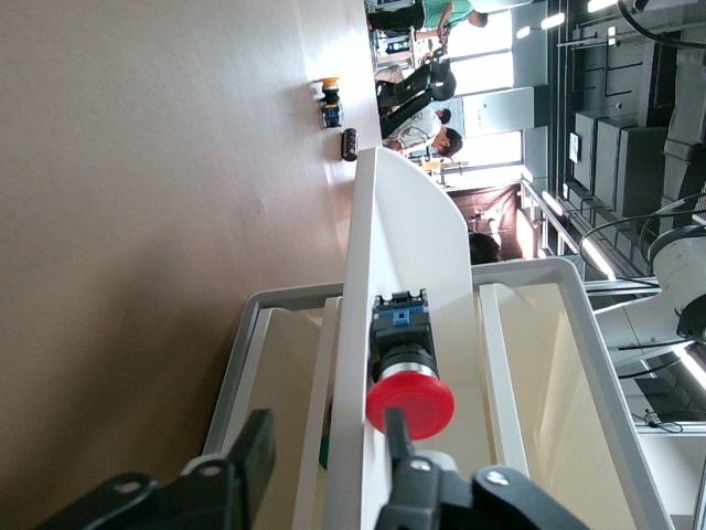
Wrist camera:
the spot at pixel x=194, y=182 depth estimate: 33.6 cm
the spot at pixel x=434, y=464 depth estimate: 11.7 cm
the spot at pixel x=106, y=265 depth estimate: 24.2 cm
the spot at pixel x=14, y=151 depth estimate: 19.6 cm
